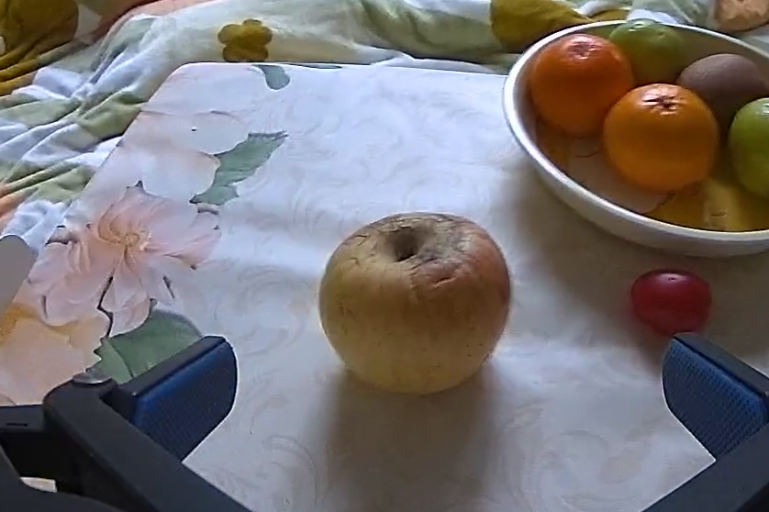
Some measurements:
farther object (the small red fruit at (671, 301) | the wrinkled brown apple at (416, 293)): The small red fruit
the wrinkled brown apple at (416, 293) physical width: 6.7 cm
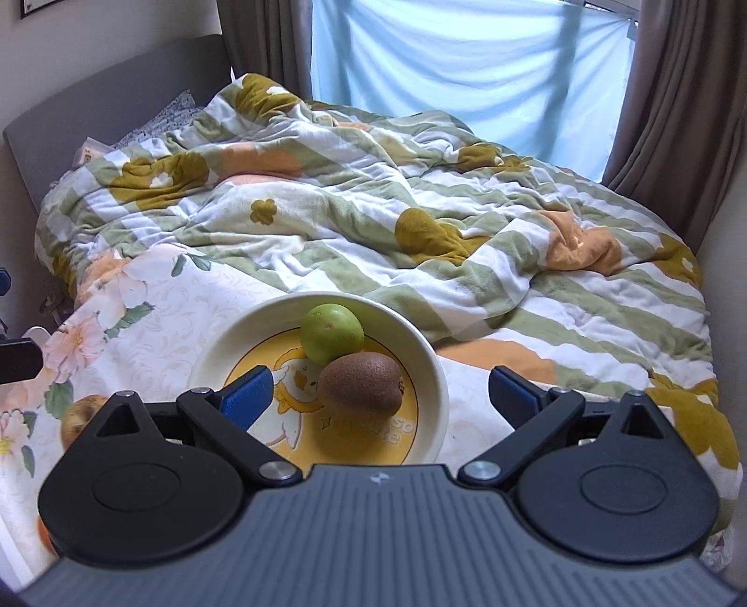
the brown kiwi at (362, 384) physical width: 6.1 cm
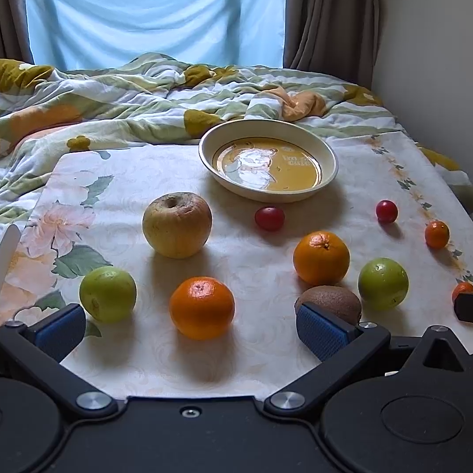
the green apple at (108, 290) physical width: 5.1 cm
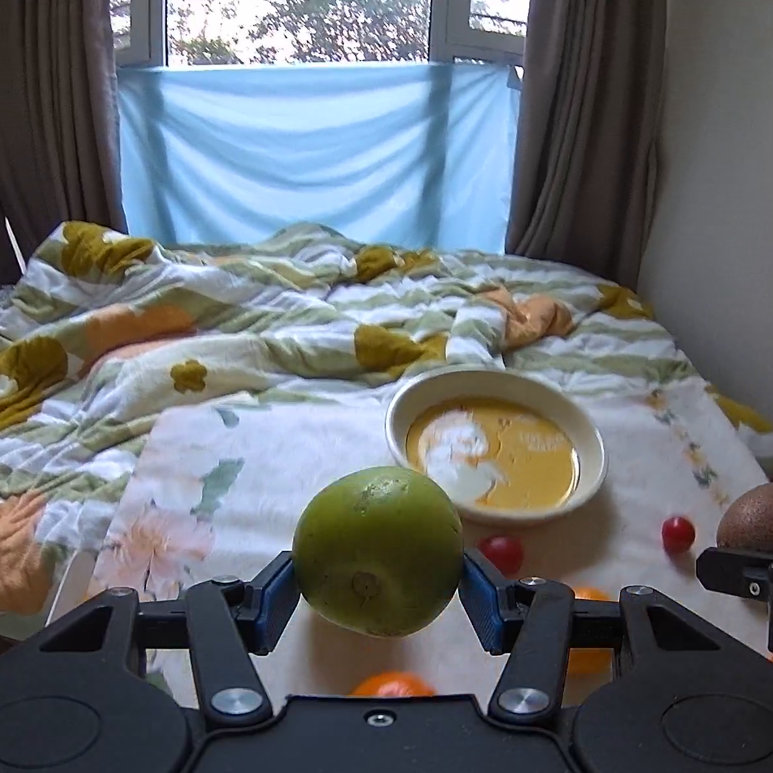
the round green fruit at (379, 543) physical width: 4.5 cm
